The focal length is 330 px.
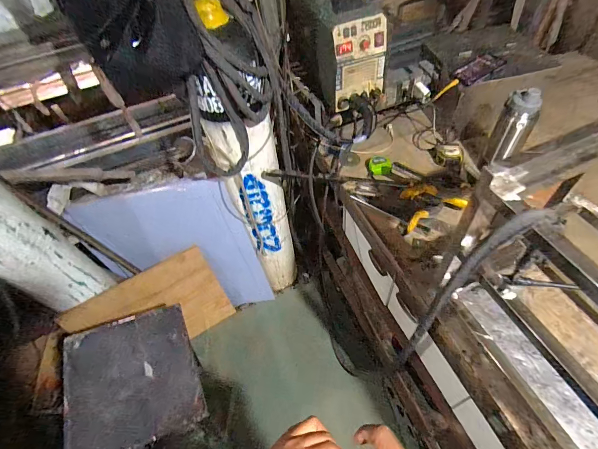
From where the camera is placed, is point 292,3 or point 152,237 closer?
point 292,3

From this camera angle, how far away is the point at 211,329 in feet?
5.109

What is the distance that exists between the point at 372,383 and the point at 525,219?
1167 millimetres

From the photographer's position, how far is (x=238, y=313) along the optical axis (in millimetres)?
1598

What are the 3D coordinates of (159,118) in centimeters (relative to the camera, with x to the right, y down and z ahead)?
(-59.8, -45.1, 144.4)

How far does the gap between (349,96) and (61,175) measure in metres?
1.180

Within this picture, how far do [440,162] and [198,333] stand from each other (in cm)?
125.3

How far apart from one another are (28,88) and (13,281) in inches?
58.22

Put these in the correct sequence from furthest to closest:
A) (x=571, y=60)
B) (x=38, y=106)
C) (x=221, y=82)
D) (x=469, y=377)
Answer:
(x=38, y=106)
(x=571, y=60)
(x=221, y=82)
(x=469, y=377)

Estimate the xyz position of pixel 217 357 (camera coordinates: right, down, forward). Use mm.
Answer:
(-379, 621, 1509)

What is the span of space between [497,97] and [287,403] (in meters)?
1.391

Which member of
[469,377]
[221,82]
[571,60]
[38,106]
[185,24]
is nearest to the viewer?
[469,377]

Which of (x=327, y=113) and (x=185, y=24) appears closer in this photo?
(x=185, y=24)

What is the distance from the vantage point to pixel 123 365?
917mm

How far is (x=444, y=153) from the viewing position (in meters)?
1.019

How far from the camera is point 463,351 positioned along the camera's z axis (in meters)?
0.706

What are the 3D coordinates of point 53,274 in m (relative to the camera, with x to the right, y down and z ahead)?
(-0.845, 0.174, 1.144)

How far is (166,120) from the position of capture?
147.7 centimetres

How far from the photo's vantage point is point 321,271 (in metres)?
1.713

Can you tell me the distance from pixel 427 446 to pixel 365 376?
344 mm

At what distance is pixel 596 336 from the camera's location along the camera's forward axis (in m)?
0.687

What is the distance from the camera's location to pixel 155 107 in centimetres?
140.1
